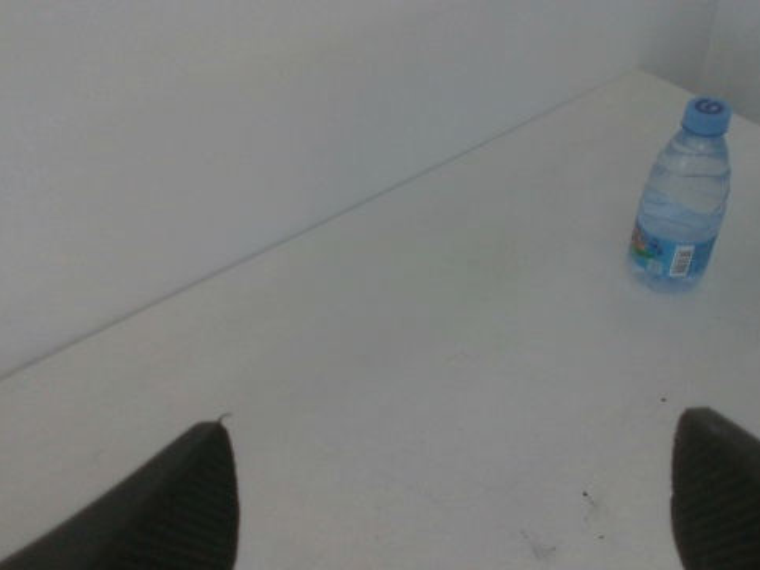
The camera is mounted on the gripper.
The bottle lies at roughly 0.54m from the camera.
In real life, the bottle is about 0.15m long.
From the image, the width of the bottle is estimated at 0.06m.
